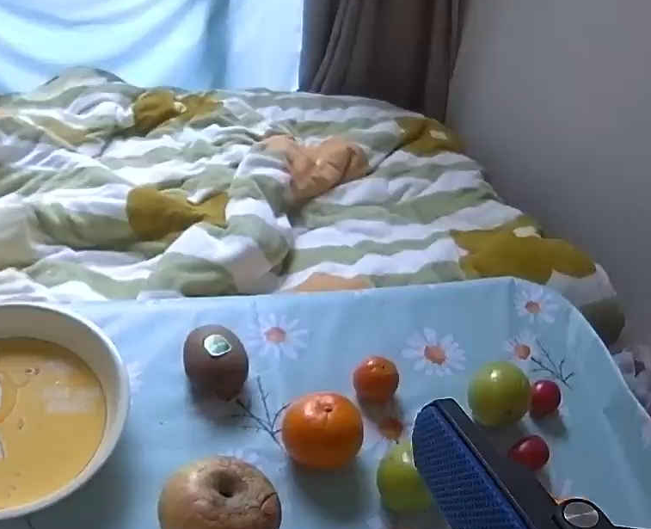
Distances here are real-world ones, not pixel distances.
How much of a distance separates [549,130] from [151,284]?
946 millimetres

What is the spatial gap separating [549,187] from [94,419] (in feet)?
3.604

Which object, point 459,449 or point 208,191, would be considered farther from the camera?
point 208,191

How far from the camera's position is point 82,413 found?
1.142ft

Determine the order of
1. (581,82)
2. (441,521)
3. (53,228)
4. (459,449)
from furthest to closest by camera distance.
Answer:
(581,82), (53,228), (441,521), (459,449)

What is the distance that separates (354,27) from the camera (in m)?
1.414

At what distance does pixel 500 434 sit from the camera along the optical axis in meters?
0.411

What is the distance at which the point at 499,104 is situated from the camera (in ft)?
4.226

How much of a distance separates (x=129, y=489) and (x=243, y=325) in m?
0.184

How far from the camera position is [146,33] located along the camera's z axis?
1.402 meters

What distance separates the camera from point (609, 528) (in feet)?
0.229

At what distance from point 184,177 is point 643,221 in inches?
35.49

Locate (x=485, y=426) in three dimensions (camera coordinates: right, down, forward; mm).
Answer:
(133, 127, 401)

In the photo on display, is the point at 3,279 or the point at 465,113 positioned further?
the point at 465,113

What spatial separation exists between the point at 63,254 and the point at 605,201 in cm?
102.2

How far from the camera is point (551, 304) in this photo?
0.549 m

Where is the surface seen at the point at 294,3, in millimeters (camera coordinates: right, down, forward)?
(-62, -802, 1502)

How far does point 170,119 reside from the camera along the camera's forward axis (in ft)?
3.794

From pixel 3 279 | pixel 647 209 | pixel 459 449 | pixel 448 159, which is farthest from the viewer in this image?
pixel 448 159

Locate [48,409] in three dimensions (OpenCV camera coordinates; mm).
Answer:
(-199, 111, 342)

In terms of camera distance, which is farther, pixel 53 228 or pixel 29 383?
pixel 53 228

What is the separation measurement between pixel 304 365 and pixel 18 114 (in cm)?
86.6

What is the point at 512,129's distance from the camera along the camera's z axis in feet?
4.116
